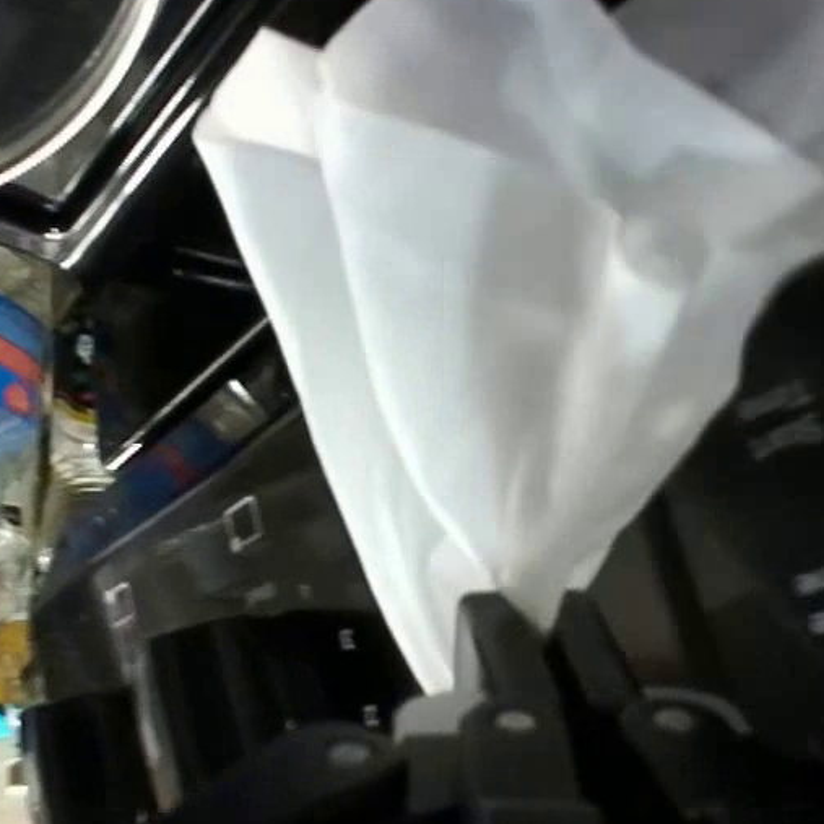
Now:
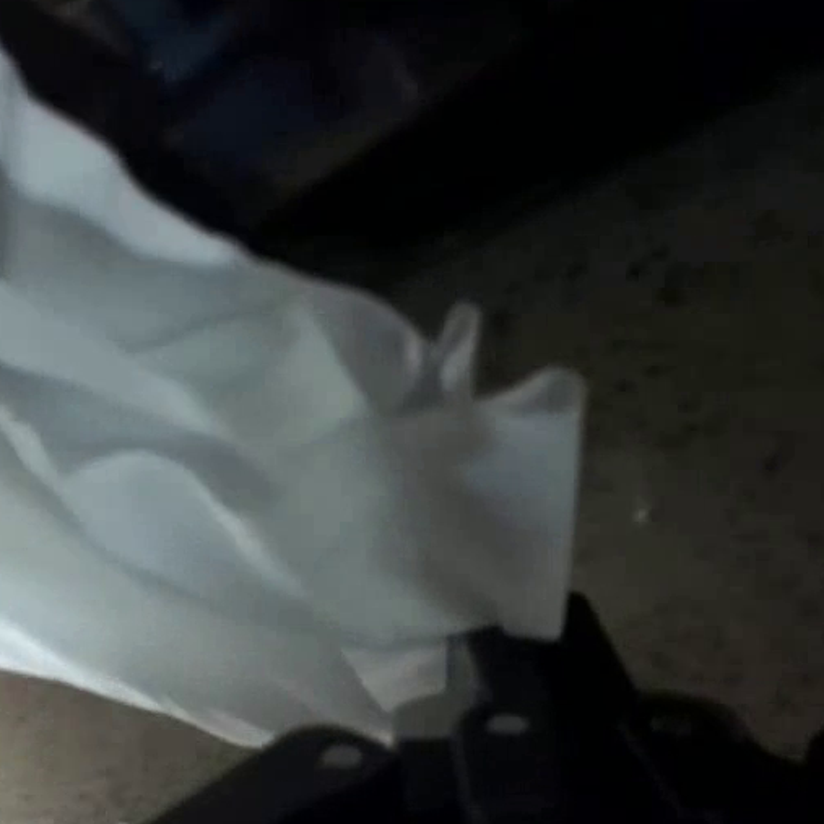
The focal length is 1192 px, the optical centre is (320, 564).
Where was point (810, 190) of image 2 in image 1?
out of view
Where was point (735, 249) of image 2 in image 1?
out of view
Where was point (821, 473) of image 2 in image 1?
out of view
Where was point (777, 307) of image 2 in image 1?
out of view
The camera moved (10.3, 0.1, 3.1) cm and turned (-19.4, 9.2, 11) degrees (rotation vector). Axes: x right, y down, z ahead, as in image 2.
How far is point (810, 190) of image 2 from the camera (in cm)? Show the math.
Match in image 1: out of view, so can't triangulate
Depth by eye: about 18.6 cm
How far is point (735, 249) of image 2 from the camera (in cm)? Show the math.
Match in image 1: out of view, so can't triangulate
Depth by eye: about 19.6 cm
